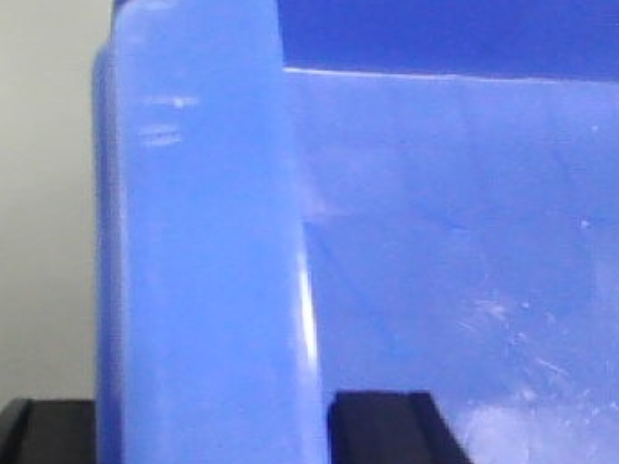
How far away does the blue bin at pixel column 551, row 249 sit from the point where this was shot? Say it as you would aloud. Thirty-three centimetres.
What distance is the spot at column 438, row 53 from the camera at? Say it as you would aloud. Thirty-two centimetres.
If I'm looking through this camera, how far away is the spot at column 590, row 164? Say it as you would aloud. Thirty-five centimetres.
From this vantage point, how far off is the spot at column 400, row 299? Say it as you would aloud. Thirty centimetres.
How far off is the spot at column 395, row 107 from whoever took this picture? Say it as you would aloud. Thirty-three centimetres.
what's the gap in depth from the spot at column 102, row 240 to the spot at column 612, row 120
Say it as you would aloud. Twenty-seven centimetres.
Depth to the spot at column 350, row 89, please. Say it as you would aloud. Thirty-two centimetres.
